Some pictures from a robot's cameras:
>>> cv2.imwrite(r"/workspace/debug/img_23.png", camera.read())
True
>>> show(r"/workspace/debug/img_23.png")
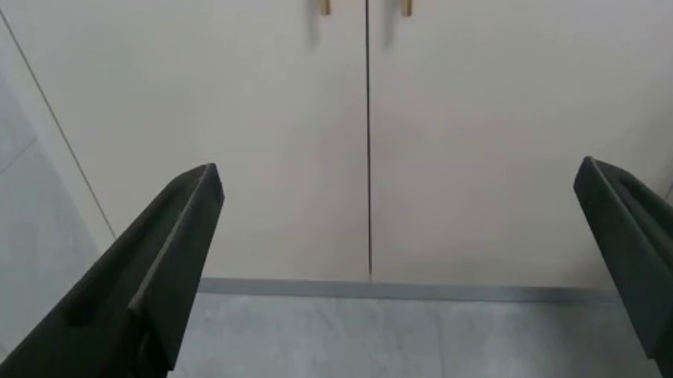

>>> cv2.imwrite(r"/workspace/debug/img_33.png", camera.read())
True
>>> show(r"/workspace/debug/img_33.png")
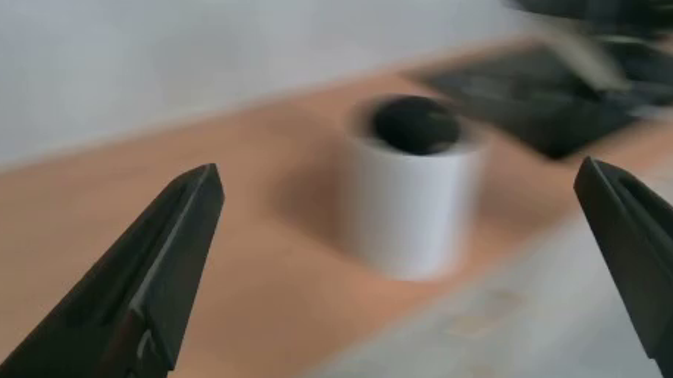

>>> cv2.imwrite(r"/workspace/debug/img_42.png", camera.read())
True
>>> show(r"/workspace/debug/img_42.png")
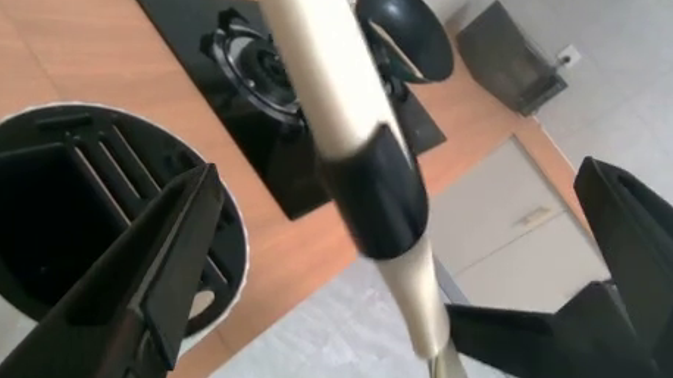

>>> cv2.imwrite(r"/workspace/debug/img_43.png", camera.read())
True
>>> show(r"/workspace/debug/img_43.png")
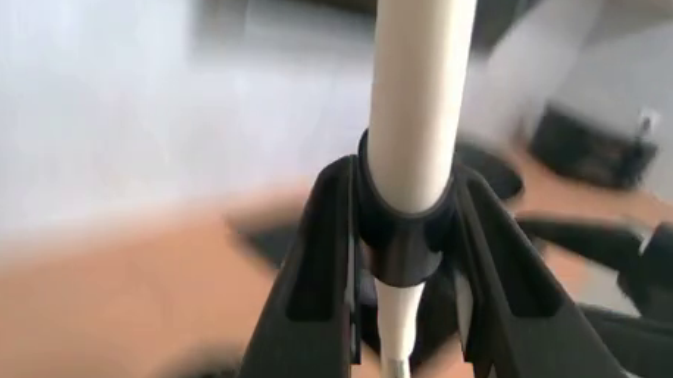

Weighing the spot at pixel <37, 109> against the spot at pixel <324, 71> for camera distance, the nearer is the spot at pixel <37, 109>.
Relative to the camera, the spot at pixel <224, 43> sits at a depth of 0.747 metres.
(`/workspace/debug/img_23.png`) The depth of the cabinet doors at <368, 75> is 0.534 metres.
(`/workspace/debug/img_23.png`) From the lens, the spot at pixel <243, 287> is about 0.891 metres away.
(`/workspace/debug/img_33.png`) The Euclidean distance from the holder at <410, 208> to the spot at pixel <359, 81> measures 0.584 metres.
